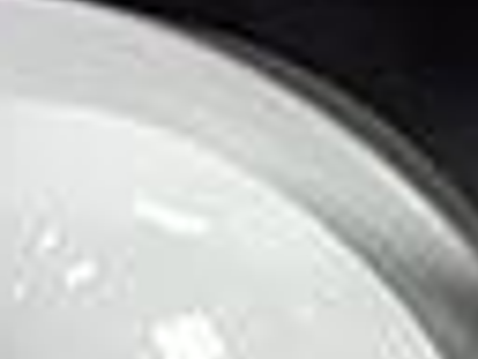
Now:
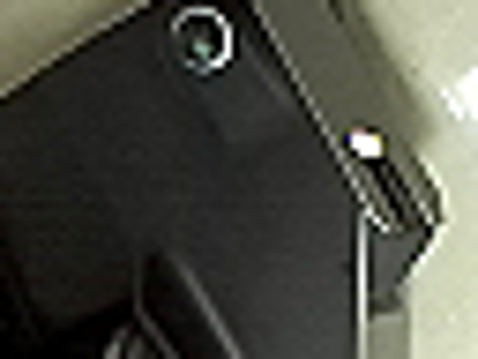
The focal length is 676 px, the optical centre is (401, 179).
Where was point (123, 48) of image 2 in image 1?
out of view
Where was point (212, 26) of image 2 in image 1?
out of view
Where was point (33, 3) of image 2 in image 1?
out of view
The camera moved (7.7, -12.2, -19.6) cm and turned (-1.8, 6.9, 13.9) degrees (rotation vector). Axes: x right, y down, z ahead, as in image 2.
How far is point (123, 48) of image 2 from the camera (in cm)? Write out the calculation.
In image 1: out of view, so can't triangulate
Depth ~ 58.1 cm
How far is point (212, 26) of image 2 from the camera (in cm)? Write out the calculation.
In image 1: out of view, so can't triangulate
Depth ~ 55.2 cm
